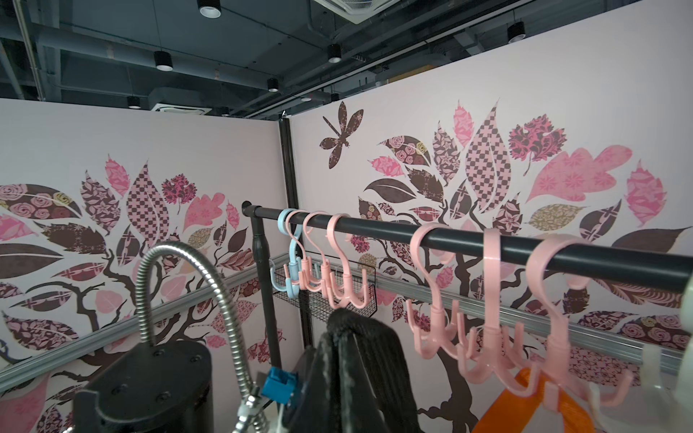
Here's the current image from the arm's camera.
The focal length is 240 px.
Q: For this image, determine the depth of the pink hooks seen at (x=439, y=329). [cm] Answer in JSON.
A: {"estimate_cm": 22.9}
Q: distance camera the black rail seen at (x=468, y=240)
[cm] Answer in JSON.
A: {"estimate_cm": 19.3}
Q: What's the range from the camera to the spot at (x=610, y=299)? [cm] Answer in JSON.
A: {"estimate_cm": 45.4}
